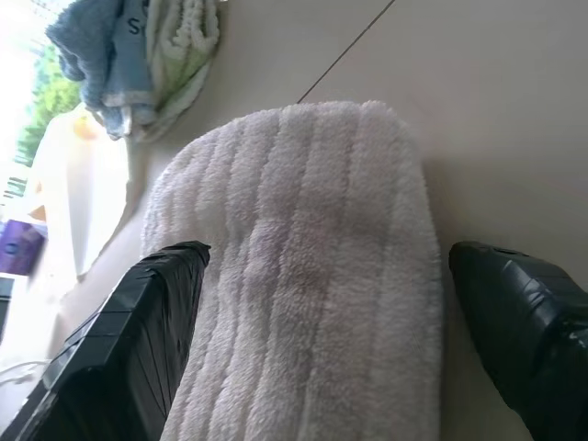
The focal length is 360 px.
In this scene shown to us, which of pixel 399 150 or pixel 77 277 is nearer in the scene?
pixel 399 150

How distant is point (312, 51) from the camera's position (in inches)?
6.94

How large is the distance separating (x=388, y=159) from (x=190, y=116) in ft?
0.733

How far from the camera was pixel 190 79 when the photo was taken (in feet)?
0.916

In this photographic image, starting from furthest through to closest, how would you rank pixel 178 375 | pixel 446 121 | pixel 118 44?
pixel 118 44 → pixel 446 121 → pixel 178 375

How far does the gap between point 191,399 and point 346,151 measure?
0.269 ft

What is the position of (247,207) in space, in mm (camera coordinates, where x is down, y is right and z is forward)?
(-4, -13, 109)

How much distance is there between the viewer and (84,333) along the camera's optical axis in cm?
5.9

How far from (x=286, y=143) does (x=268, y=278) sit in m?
0.039

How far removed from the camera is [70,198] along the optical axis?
0.418m

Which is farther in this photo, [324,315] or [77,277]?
[77,277]

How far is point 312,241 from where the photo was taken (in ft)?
0.304

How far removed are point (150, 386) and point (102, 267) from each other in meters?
0.327

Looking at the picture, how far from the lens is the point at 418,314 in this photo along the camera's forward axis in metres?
0.082

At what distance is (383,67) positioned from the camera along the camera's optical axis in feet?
0.451

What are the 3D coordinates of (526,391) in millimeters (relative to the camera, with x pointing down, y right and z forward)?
(31, 43, 66)

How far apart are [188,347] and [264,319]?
0.78 inches

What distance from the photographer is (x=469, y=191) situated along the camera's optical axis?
0.099 meters

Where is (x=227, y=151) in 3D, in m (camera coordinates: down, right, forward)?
(-0.024, -0.021, 0.121)

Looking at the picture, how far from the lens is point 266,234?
0.102 metres

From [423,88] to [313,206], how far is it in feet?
0.199

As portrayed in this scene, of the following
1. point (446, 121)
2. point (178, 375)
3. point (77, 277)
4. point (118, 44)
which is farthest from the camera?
point (77, 277)
